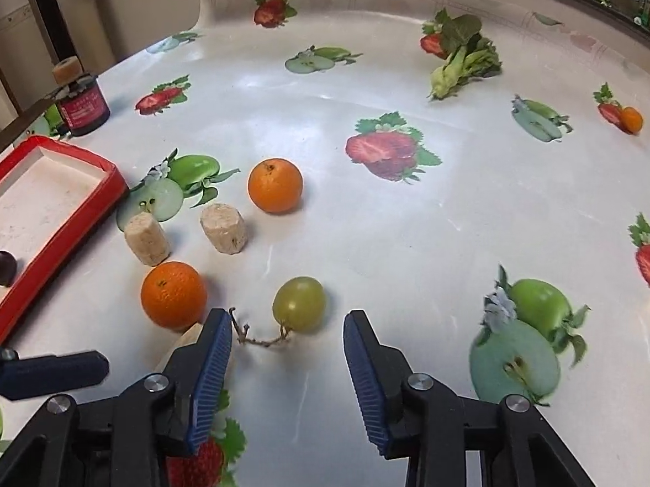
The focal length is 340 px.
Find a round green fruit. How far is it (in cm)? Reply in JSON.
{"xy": [542, 305], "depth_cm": 15.7}
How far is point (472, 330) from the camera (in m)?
0.157
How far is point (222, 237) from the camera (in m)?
0.195
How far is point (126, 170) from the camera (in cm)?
28.0
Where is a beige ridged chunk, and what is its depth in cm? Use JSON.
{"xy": [143, 233], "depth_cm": 19.1}
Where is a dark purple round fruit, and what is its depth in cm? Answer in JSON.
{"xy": [1, 263], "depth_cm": 19.8}
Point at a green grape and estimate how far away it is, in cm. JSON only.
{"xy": [299, 303], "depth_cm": 15.7}
